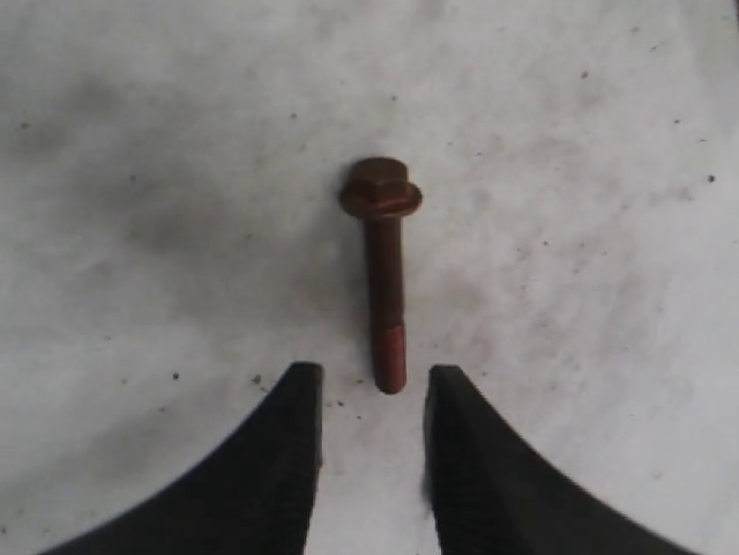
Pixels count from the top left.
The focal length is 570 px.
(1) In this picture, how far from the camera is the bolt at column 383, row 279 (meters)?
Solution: 0.153 m
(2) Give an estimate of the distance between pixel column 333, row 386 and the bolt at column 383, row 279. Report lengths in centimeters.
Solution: 3.6 cm
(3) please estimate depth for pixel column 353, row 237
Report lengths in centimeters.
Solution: 14.9 cm
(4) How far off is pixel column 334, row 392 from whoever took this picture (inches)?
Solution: 6.5 in
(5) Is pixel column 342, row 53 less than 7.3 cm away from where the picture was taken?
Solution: No
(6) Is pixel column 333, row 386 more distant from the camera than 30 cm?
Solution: No
